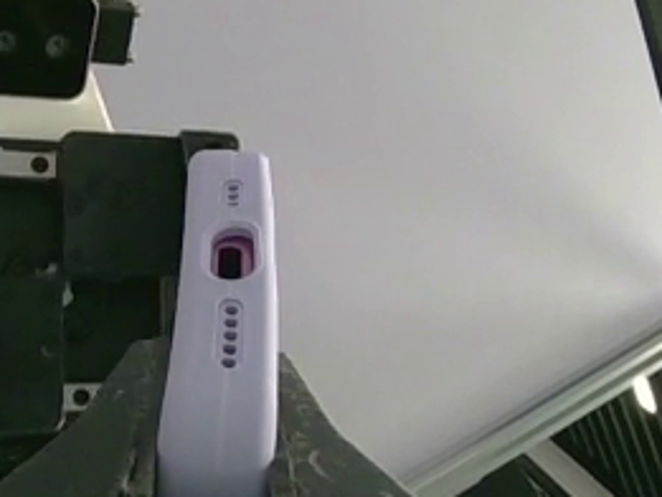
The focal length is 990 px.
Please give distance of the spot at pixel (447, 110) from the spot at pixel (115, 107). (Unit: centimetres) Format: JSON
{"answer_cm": 29.7}
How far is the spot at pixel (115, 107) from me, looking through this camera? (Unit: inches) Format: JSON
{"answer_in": 31.2}
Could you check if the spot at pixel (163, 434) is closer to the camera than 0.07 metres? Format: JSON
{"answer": false}
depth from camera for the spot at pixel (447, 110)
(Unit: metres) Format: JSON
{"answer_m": 0.897}
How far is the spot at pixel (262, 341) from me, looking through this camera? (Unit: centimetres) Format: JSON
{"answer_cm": 11.1}
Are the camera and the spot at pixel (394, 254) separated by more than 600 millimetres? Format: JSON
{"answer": true}
